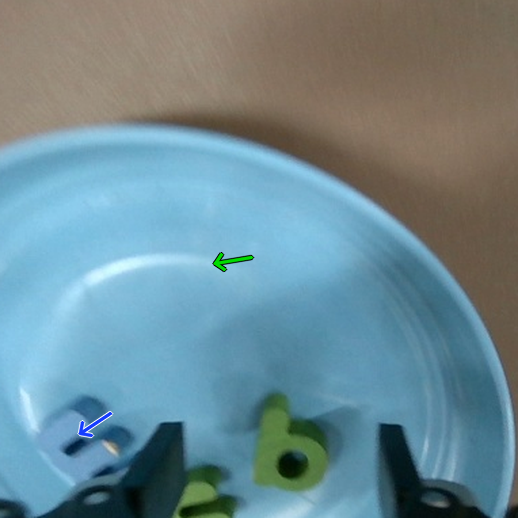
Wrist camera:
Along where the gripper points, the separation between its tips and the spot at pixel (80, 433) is 1cm.
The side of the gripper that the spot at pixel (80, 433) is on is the left.
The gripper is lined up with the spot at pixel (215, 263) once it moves 2cm to the left and 6cm up.
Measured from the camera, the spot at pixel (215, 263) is 16cm away.
